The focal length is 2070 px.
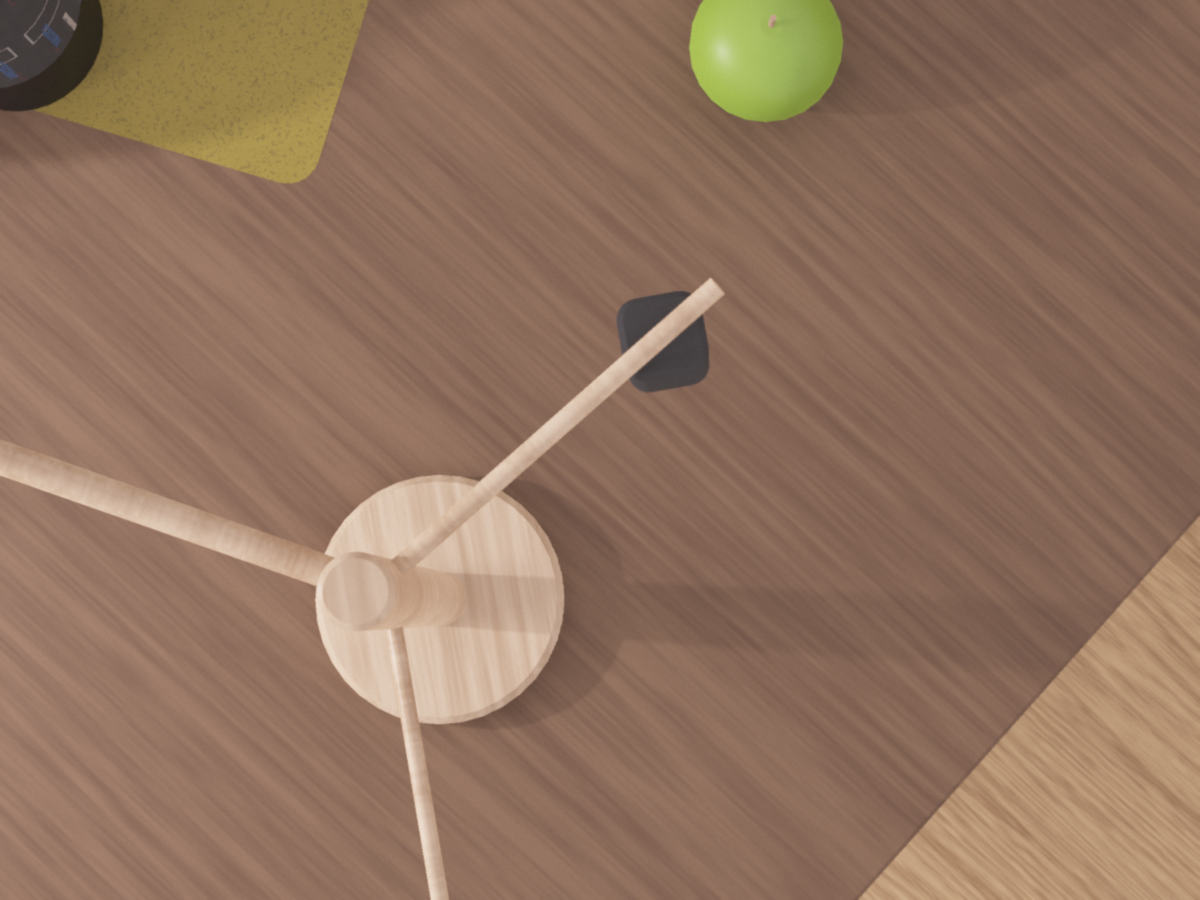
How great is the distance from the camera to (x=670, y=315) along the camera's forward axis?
1.975 feet

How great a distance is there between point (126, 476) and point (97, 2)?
0.21m

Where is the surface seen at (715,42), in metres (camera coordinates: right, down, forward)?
(0.048, -0.169, 0.861)

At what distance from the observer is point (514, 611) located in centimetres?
88.0

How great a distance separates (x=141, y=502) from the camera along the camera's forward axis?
667mm

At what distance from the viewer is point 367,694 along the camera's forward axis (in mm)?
878

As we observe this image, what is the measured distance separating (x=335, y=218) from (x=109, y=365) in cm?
11.8

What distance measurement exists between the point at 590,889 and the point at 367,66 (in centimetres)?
37.2

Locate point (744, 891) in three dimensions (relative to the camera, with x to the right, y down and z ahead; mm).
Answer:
(62, 189, 884)

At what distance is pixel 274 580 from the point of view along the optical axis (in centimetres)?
89.6

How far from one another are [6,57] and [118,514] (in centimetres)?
26.2

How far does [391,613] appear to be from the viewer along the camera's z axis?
0.60 metres

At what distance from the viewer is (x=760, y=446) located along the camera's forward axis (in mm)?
899

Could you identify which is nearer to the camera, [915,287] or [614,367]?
[614,367]

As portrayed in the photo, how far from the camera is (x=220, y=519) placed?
67.4 centimetres

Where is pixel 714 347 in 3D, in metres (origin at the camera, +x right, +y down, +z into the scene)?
(0.050, -0.045, 0.903)

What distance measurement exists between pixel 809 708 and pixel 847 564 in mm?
64

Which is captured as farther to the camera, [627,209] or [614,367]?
[627,209]

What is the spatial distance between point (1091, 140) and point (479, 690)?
1.178 ft

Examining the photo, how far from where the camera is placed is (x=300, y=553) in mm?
677

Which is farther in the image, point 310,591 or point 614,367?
point 310,591
